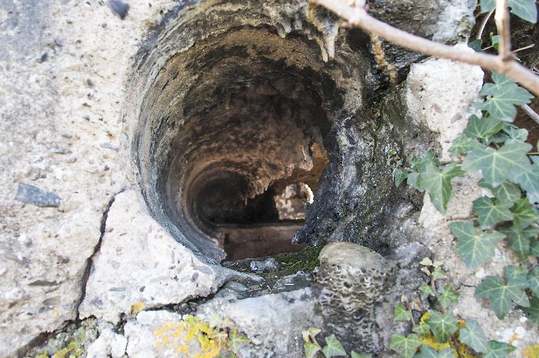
The small rock at (36, 196) has a depth from the camera of 0.388 m.
From the viewpoint of this photo, the gray stone at (351, 293) is 0.409 m away.
The ivy leaf at (499, 161) has a depth from the camera of 0.368 m.
The picture puts pixel (113, 62) at a depth of 0.426 m.
The vector from the ivy leaf at (499, 161) to the gray stone at (351, 293) has a length of 0.178 m.
The small rock at (36, 196) lies at a distance from pixel (113, 62) of about 0.149 m.
From the viewpoint of this photo, pixel (58, 288) is 0.393 m away.
